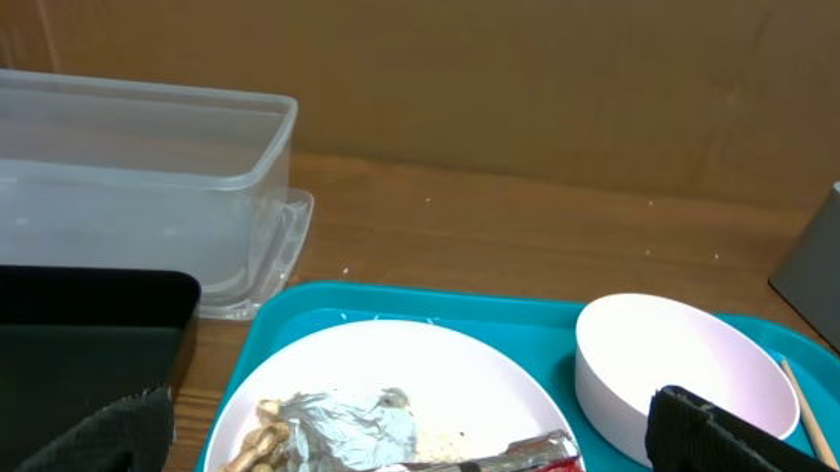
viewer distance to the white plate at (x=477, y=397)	0.30 m
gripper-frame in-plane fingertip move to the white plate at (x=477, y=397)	right 0.04 m / down 0.15 m
